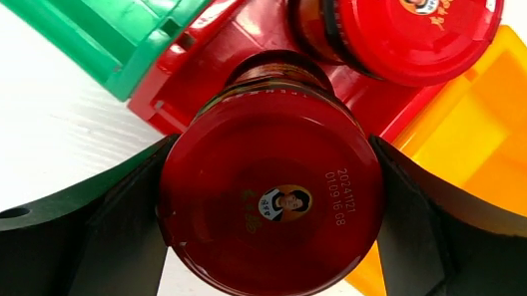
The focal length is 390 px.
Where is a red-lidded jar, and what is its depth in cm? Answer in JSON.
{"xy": [270, 207], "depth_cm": 10.6}
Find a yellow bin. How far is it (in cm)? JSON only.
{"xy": [502, 134], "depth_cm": 30.5}
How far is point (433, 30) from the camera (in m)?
0.142
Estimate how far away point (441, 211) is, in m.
0.079
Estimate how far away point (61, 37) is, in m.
0.210
